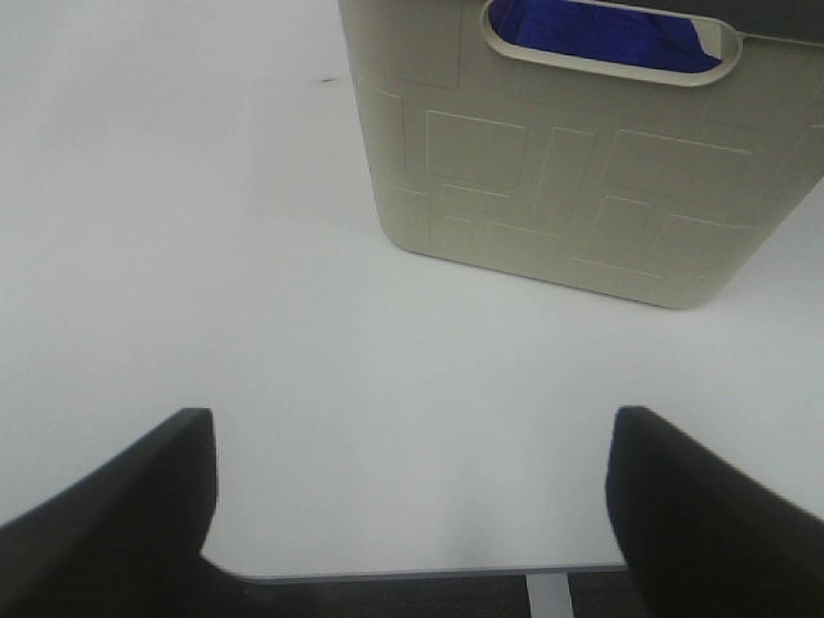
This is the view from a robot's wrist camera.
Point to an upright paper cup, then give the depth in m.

I don't see the upright paper cup anywhere in the frame.

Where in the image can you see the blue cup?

I'd need a view that shows the blue cup, and this one doesn't.

